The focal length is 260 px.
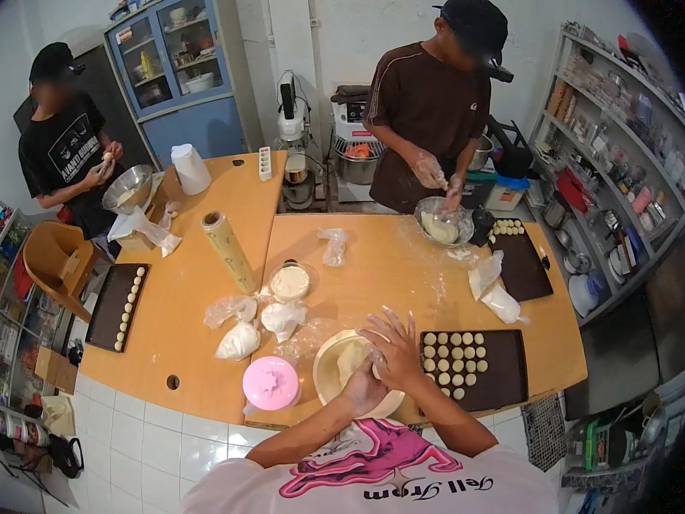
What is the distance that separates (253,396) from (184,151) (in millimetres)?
993

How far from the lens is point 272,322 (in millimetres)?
643

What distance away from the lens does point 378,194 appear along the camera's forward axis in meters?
0.982

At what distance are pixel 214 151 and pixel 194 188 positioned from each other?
91.1cm

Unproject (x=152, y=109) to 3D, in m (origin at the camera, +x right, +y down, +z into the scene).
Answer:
(-1.348, -1.096, 1.314)

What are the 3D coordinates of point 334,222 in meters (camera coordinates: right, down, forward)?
(-0.029, -0.121, 0.927)

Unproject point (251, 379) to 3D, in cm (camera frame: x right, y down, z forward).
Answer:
(-18.2, 25.5, 47.6)

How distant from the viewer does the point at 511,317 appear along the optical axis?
2.275 ft

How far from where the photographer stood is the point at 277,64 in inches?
56.62

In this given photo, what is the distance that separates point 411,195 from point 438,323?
1.507 ft

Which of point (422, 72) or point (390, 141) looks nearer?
point (422, 72)

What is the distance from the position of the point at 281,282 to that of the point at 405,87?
0.720m

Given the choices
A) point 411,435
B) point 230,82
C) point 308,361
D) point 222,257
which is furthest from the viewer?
point 230,82

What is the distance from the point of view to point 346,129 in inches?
59.93

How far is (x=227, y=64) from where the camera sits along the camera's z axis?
3.910ft

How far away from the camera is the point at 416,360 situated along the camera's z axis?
409 mm

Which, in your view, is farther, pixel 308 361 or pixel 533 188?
pixel 533 188

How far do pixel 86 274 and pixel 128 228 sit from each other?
3.952 feet

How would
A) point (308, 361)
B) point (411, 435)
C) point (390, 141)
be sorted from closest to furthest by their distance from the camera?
point (411, 435)
point (308, 361)
point (390, 141)

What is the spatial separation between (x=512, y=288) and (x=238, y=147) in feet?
6.082

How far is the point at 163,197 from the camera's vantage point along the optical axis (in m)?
0.972

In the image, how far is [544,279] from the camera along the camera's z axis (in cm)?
77.8

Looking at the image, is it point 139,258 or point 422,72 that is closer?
point 422,72
